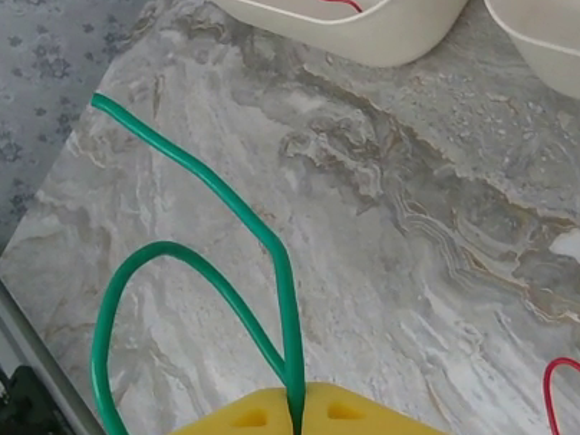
Could you tell me how far apart the point at (194, 49) and the point at (570, 369) really are? -> approximately 42.8 centimeters
Can you see whether the point at (194, 49) or the point at (447, 372) is farther from the camera? -> the point at (194, 49)
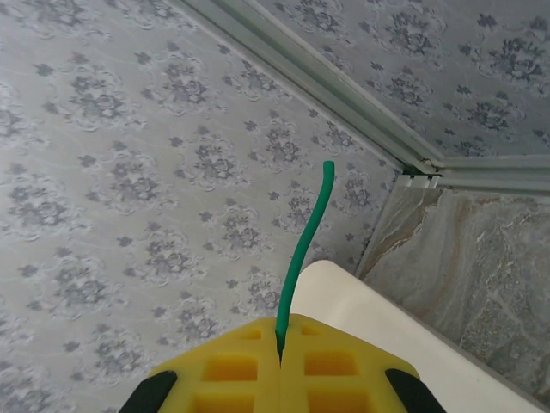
Could you tell me how far apart the point at (90, 57) and the point at (28, 341) really are? -> approximately 27.7 centimeters
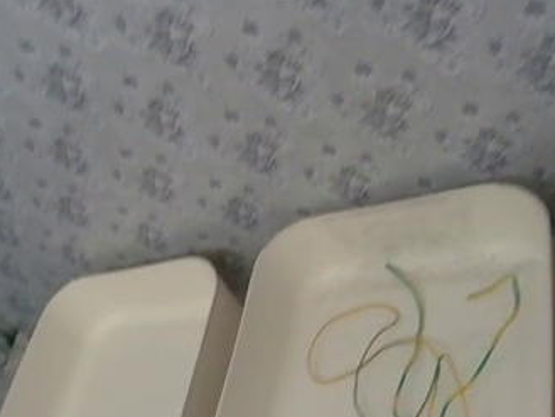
Could you tell me how far apart the point at (63, 152) and the point at (319, 179) really are? -> approximately 24.3 centimeters
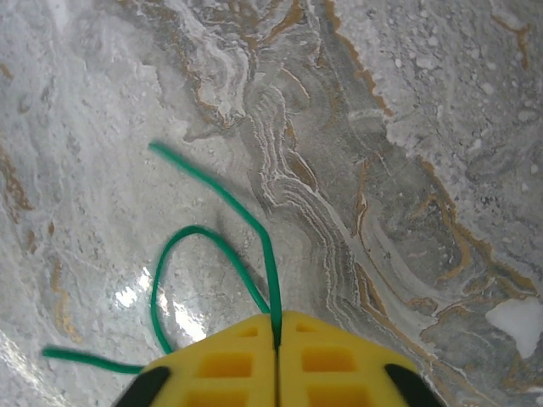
Could you tell me how far apart the point at (336, 187) and the point at (482, 229) really are? -> approximately 5.3 centimeters
